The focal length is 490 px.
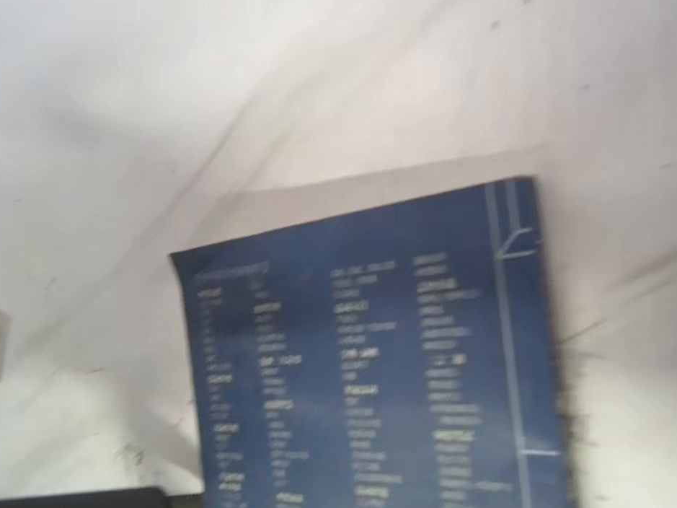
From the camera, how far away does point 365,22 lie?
162 millimetres

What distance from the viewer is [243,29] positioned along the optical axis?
19.6 centimetres

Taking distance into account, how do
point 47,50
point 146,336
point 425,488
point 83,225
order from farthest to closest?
point 47,50 > point 83,225 > point 146,336 > point 425,488

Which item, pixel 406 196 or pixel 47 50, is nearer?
pixel 406 196

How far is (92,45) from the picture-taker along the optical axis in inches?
10.34

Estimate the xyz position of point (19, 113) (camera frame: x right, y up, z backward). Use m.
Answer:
(-0.193, 0.079, -0.311)

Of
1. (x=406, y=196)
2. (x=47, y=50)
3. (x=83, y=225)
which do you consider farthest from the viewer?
(x=47, y=50)

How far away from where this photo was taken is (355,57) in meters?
0.16

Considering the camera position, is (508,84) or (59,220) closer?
(508,84)

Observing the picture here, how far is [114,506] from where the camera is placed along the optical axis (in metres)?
0.11

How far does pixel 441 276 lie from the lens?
124mm

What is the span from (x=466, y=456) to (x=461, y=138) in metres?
0.08

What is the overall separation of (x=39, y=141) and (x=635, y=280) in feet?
1.03

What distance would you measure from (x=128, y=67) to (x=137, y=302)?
10.5 cm

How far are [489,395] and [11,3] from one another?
35.7cm

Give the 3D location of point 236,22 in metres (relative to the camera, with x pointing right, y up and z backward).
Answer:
(-0.039, 0.084, -0.198)

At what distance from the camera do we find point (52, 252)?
288 millimetres

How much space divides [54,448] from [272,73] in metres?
0.24

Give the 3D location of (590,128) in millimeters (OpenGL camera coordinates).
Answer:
(65, 30, -124)

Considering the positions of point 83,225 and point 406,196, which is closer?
point 406,196

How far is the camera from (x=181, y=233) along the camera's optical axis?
0.719 ft

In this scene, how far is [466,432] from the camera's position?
12.0cm
